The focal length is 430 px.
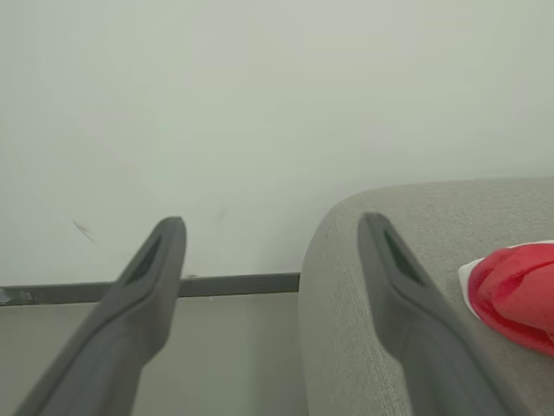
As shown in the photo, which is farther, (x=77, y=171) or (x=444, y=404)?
(x=77, y=171)

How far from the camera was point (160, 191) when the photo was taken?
815mm

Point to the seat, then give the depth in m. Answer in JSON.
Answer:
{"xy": [354, 391], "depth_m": 0.337}

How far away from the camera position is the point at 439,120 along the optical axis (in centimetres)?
76.9

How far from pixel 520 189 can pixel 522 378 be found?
0.29 meters

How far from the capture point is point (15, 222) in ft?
2.71

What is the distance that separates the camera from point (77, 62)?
2.317 ft

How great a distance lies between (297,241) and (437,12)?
0.45 metres

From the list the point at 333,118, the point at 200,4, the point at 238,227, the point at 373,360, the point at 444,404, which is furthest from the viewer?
the point at 238,227

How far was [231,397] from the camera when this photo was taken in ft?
2.30

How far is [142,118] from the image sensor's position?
75.1cm

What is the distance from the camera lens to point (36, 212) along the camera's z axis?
82.0 cm

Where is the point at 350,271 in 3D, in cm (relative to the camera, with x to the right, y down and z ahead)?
(7.2, 6.3, 43.1)

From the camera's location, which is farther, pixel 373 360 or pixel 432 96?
pixel 432 96

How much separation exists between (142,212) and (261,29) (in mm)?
392

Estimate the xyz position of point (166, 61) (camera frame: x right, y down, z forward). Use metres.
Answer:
(-0.178, -0.235, 0.711)

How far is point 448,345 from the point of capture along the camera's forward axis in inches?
2.91

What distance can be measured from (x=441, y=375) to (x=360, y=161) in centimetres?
75.1
